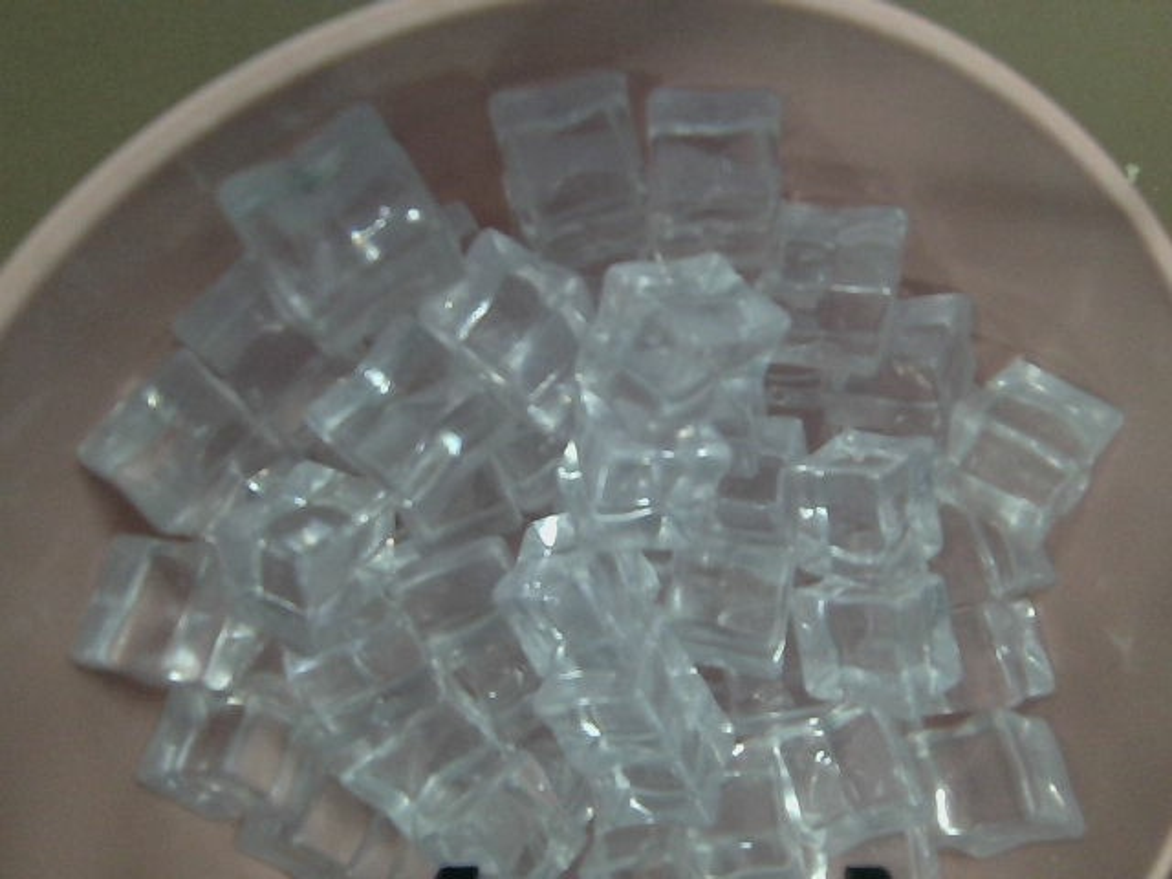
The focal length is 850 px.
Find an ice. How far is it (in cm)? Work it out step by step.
Position in the image: (998, 788)
Edges: (932, 801), (1065, 765)
Size in the image = √((1065 - 932)² + (801 - 765)²) = 138 px
Real size ≈ 2.5 cm
Distance from the camera = focal length × real size / size in the image = 850 × 2.5 / 138 = 15.4 cm
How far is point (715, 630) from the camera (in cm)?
15.8
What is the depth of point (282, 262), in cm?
11.6
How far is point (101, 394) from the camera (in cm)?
12.2
